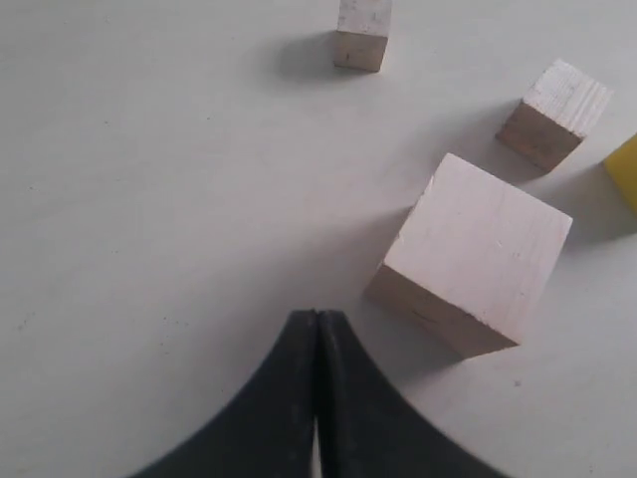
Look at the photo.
Operator: Is the yellow cube less than 78 cm out from the lens? Reply YES or NO.
Robot: YES.
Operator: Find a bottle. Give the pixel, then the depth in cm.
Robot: I can't spot any bottle.
Operator: What's the depth of the grained wood cube at pixel 552,113 in this frame? Roughly is fine.
Robot: Somewhere near 33 cm.
Operator: What depth does the camera see the largest pale wood cube at? Roughly is fine.
Robot: Depth: 26 cm.
Operator: Say whether the smallest pale cube at pixel 362,32 is located less than 26 cm from the camera that shot this. Reply YES or NO.
Robot: NO.
